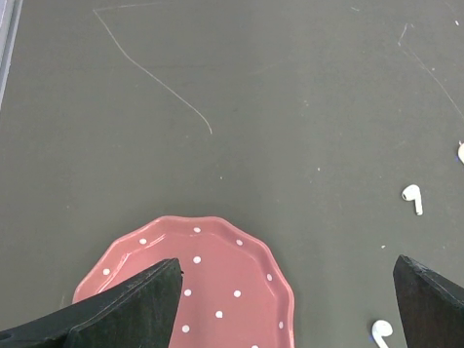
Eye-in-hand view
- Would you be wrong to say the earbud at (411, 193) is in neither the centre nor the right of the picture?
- yes
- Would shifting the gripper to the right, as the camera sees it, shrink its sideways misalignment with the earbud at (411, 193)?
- yes
